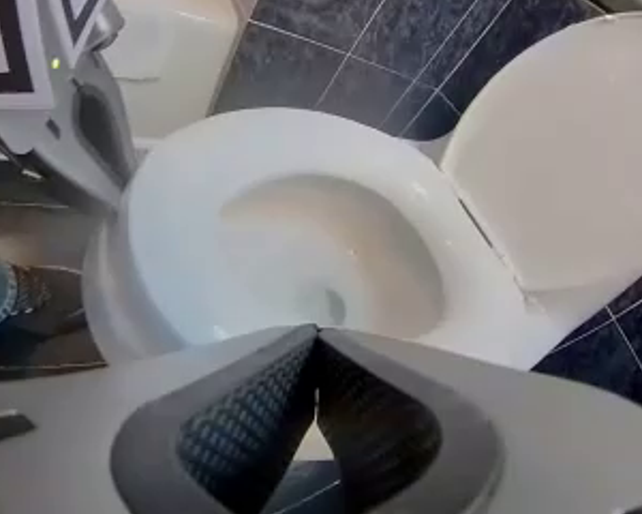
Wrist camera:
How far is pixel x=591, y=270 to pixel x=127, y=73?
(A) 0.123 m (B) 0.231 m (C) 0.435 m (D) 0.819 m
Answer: D
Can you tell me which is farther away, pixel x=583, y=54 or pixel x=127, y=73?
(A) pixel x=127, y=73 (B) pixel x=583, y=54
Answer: A
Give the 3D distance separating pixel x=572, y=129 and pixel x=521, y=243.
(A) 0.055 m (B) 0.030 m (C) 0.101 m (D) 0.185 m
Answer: D
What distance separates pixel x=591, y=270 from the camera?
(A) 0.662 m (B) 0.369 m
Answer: B
